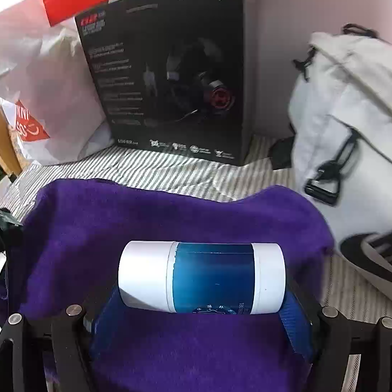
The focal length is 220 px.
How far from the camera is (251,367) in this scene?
0.136 metres

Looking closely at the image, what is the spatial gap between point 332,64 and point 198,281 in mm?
174

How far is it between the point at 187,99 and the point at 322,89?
15.2cm

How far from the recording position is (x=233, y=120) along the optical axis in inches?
9.59

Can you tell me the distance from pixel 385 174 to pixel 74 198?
32.8 centimetres

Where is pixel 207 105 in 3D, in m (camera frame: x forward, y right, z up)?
(0.240, 0.013, 0.104)

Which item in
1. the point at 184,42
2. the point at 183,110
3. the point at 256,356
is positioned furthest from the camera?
the point at 183,110

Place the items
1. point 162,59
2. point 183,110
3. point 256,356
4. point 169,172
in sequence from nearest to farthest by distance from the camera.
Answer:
point 256,356
point 162,59
point 183,110
point 169,172

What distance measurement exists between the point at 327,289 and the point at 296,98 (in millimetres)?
210

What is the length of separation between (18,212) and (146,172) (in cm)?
24.5

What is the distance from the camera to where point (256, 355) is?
14.2cm

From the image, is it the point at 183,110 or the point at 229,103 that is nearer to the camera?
the point at 229,103

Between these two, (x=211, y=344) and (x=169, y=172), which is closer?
(x=211, y=344)

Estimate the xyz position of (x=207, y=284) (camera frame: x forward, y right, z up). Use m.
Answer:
(0.086, 0.005, -0.036)

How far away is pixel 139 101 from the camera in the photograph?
26.5 cm

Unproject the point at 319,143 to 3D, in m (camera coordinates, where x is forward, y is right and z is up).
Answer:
(0.158, 0.101, 0.045)

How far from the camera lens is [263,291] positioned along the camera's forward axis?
8.4 centimetres

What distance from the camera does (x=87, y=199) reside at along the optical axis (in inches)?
9.89

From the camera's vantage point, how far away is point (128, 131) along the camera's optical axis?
1.037 feet

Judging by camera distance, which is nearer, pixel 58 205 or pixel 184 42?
pixel 184 42

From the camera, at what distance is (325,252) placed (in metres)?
0.166

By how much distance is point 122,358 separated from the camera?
0.149m

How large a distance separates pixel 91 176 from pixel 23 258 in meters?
0.165
